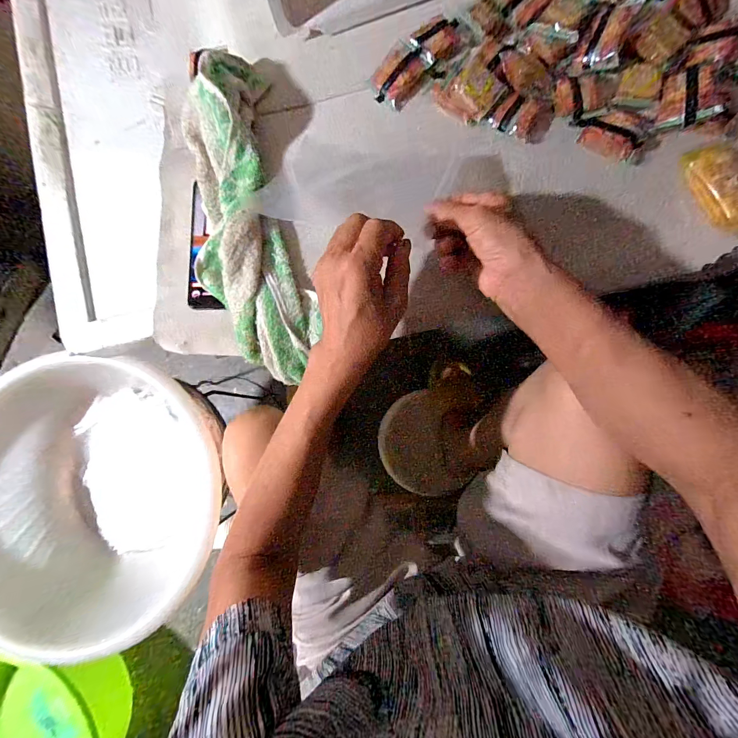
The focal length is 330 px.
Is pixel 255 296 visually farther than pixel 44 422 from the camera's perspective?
No

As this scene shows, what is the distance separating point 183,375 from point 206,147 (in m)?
0.570

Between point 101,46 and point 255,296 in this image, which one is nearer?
point 255,296

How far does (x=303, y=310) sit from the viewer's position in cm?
35.9

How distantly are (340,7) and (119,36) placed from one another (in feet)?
0.981

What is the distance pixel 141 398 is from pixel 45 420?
0.483ft

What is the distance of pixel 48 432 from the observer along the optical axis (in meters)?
0.539

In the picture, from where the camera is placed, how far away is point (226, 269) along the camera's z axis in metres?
0.358

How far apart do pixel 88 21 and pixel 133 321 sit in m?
0.399

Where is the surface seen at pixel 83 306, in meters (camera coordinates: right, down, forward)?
(-0.340, -0.074, 0.399)

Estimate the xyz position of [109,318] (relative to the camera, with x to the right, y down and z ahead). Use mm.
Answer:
(-321, -63, 413)

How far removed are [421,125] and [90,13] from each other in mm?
468

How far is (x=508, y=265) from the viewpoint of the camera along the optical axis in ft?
0.887

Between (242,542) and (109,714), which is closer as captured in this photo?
(242,542)

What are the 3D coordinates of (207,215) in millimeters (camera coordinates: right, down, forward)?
(-195, -185, 404)

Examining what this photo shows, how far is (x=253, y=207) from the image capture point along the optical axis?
1.194 feet

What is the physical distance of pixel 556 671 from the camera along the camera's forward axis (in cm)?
21.2

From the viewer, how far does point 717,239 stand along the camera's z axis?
33.0cm

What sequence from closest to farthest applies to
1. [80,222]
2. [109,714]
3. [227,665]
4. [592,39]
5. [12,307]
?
[227,665] → [592,39] → [80,222] → [109,714] → [12,307]

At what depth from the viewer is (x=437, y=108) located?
0.377 metres

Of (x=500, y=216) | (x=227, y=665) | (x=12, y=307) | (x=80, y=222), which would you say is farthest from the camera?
(x=12, y=307)

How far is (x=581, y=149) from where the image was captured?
360 millimetres

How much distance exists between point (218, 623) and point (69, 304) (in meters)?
0.387
